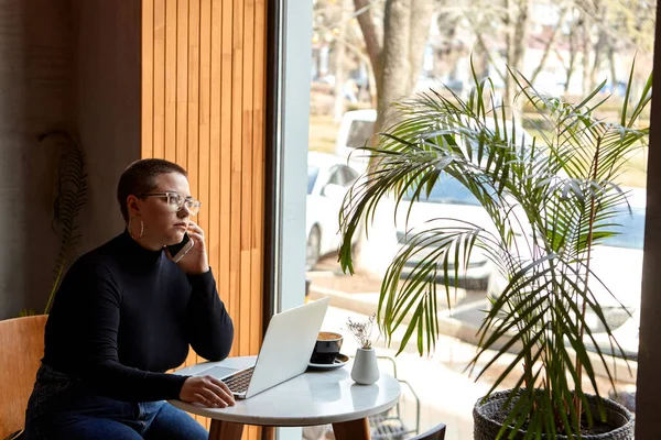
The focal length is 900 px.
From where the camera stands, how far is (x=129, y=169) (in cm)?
279

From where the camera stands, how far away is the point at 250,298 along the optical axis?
12.6 ft

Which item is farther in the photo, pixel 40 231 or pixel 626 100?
pixel 40 231

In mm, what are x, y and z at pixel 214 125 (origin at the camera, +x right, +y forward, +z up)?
(-472, 3641, 383)

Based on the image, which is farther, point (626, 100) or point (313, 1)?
point (313, 1)

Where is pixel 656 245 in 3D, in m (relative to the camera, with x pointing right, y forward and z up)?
(0.81, 2.22, -0.06)

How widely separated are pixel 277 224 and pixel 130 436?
145cm

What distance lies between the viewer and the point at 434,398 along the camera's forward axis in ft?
11.1

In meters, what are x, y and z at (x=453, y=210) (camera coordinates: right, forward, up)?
(0.44, 3.18, 0.03)

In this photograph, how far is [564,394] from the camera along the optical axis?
7.24 feet

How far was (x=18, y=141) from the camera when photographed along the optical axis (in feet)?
12.3

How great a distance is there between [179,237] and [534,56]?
1.30m

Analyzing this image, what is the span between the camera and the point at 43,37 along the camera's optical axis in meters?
3.77

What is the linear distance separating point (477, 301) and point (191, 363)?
1.23 metres

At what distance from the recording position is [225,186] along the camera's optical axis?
3.70 meters

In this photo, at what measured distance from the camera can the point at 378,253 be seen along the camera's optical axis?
3.45 meters

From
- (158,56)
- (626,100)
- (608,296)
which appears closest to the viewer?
(626,100)

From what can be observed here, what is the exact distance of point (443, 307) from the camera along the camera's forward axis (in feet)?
10.7

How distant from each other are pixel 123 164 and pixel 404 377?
139cm

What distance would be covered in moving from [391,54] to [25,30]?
1537mm

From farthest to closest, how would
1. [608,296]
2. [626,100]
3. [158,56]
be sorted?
[158,56] → [608,296] → [626,100]

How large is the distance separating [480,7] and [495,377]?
1.29 m

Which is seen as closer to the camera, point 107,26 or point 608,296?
point 608,296
